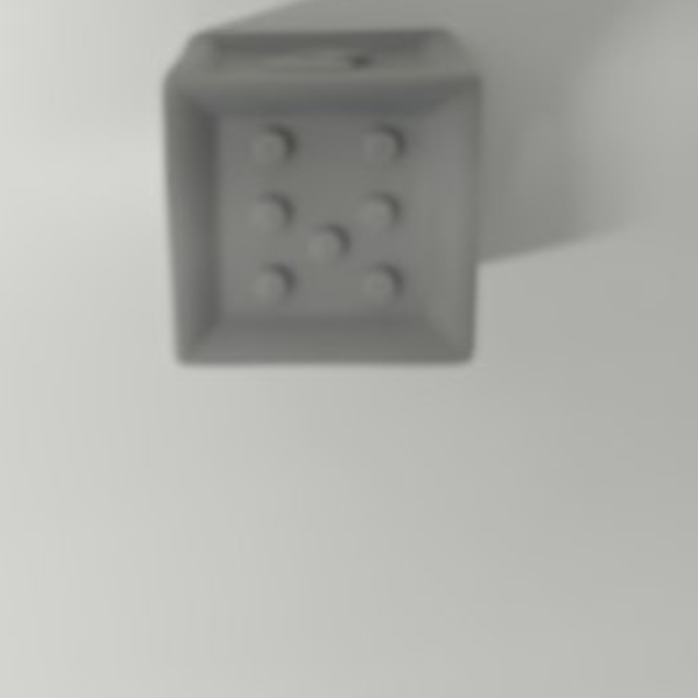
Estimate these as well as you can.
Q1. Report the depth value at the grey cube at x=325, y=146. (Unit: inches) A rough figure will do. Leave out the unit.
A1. 9

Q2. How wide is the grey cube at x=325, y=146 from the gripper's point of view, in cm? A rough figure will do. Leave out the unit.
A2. 5

